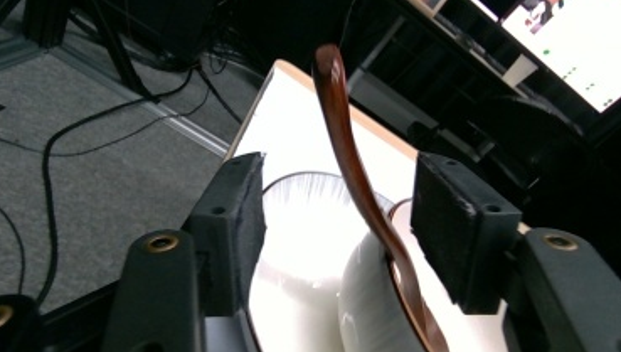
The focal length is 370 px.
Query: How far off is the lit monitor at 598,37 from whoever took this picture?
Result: 58.7 in or so.
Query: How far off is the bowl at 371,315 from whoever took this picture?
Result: 5.1 in or so.
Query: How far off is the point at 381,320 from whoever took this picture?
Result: 4.9 in or so.
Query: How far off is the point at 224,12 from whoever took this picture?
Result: 72.6 in or so.
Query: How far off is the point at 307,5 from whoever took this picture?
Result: 63.2 in or so.
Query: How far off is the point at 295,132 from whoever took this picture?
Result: 12.6 in or so.
